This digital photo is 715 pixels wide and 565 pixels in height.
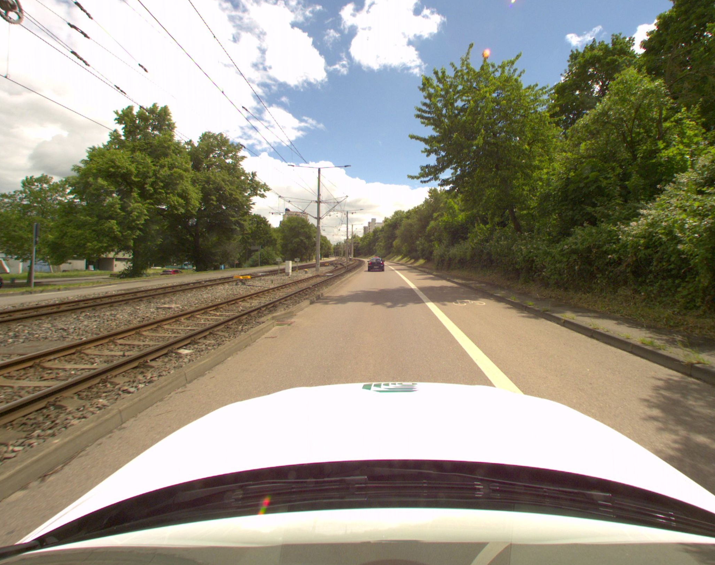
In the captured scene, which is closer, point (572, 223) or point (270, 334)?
point (270, 334)

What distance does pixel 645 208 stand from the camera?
27.2 feet

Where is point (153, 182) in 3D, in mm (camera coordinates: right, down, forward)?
(-14267, -7021, 24681)

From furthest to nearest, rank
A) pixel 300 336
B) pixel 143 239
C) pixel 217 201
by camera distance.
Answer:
pixel 217 201 → pixel 143 239 → pixel 300 336

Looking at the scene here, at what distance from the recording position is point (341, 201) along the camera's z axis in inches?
1358

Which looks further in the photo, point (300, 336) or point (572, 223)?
point (572, 223)

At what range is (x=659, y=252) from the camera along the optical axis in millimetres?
6603

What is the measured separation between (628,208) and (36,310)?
1700 cm

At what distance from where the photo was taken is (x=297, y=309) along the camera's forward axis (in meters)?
9.67

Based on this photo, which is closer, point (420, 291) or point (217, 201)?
point (420, 291)

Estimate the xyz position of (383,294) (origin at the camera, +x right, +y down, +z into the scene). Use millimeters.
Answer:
(1125, 451, 13644)

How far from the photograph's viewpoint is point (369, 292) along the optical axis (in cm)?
1446

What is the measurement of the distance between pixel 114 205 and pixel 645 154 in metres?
27.3

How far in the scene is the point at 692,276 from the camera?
220 inches

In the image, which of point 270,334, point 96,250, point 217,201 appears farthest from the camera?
point 217,201

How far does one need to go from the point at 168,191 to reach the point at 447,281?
66.9 ft

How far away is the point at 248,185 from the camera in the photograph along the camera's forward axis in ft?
124

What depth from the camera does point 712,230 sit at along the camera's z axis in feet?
16.8

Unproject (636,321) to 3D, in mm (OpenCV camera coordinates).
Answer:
(5650, 775, 6452)

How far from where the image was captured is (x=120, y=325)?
26.7 ft

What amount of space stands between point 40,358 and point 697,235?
10781 mm

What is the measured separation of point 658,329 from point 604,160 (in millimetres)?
7551

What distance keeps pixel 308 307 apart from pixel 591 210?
8.78 metres
